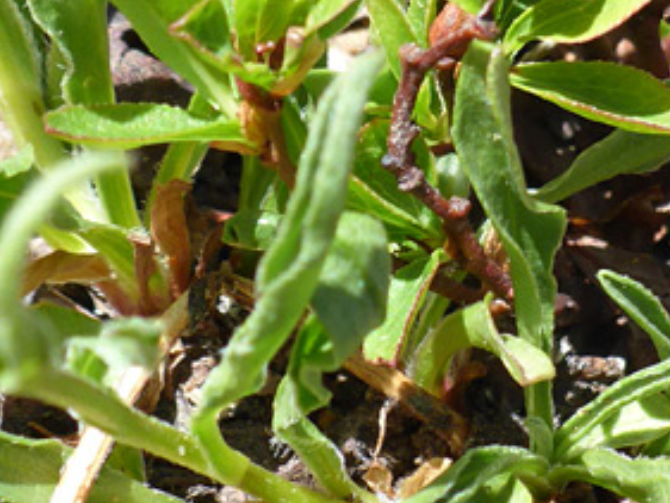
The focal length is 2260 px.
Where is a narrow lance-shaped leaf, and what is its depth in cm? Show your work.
Position in the image: (296, 239)
Opposite edges: (215, 415), (373, 53)
Apparent size = √((373 − 215)² + (415 − 53)²) = 395 px
True size ≈ 2.7 cm
Distance from the camera = focal length × true size ÷ apparent size = 2260 × 2.7 ÷ 395 = 15.4 cm
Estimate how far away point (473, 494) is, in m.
0.189
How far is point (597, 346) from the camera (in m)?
0.224
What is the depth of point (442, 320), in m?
0.206
